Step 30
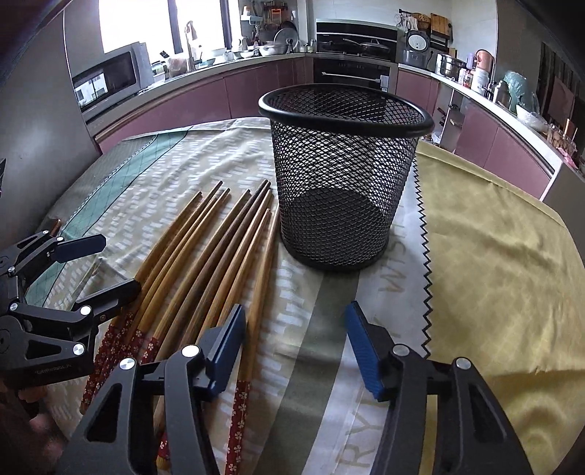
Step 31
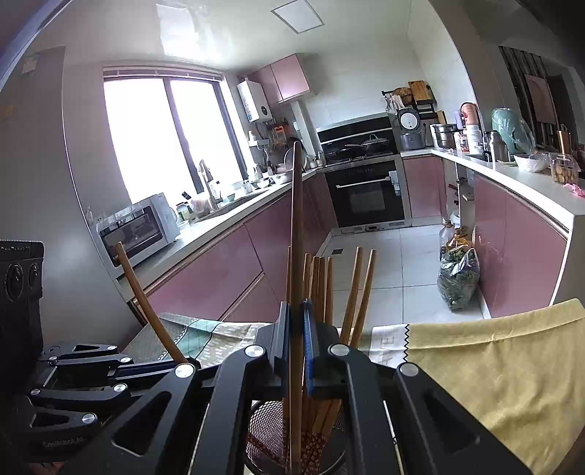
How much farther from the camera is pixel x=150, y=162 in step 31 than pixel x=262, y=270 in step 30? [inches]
46.5
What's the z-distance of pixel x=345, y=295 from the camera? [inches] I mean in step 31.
62.6
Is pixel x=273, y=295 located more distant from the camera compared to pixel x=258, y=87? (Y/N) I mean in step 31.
N
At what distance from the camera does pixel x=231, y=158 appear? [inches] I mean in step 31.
87.9
